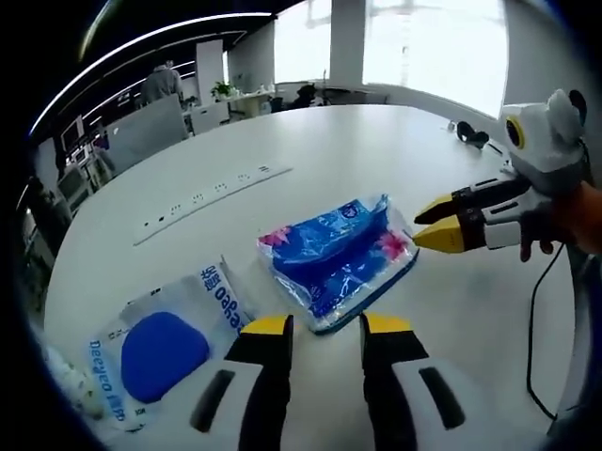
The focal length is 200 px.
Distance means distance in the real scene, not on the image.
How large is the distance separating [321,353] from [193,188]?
334 mm

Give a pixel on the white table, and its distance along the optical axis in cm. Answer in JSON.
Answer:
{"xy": [357, 160], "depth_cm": 36.4}

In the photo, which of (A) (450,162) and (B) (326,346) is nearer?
(B) (326,346)

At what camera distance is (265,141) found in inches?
18.15

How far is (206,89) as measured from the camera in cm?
343.5

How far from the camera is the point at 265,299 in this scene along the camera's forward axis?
0.525 feet

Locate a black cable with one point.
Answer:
(530, 330)

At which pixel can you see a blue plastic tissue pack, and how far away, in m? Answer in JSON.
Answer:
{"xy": [339, 258], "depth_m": 0.167}

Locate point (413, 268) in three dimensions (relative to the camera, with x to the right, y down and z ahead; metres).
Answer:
(0.094, 0.037, 0.182)

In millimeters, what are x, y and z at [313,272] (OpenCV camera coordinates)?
(-5, 32, 155)

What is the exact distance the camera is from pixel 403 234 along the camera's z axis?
195 mm

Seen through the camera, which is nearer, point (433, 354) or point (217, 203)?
point (433, 354)

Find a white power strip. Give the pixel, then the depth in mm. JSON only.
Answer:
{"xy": [211, 198], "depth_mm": 274}

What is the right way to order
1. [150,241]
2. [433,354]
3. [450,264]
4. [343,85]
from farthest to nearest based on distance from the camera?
[343,85]
[150,241]
[450,264]
[433,354]

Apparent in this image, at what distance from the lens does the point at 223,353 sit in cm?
11.4

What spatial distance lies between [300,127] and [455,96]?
1907mm

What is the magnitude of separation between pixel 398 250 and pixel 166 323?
0.229 metres

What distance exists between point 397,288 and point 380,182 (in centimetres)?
19.0

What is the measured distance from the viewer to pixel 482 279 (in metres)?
0.164

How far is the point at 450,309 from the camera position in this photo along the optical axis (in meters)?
0.145

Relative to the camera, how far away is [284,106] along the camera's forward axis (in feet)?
6.749
